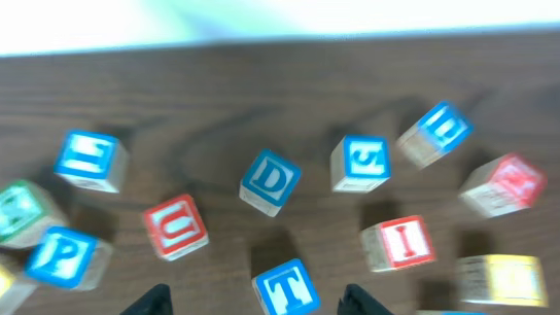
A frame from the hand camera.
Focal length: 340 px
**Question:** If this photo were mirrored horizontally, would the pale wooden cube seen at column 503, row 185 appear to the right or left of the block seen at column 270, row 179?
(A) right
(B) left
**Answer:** B

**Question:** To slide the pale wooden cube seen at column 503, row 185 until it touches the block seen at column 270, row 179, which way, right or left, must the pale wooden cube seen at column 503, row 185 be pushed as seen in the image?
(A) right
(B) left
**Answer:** B

